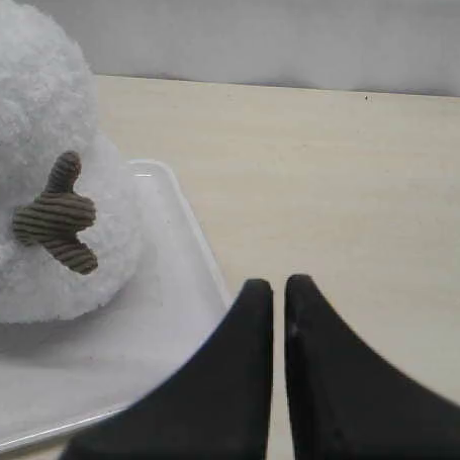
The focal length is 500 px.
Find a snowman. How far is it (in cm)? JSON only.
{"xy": [38, 214], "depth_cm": 24.6}
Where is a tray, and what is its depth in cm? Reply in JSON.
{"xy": [18, 384], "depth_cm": 30.0}
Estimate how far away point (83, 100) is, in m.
0.27
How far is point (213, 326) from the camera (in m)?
0.35
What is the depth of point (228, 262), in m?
0.40
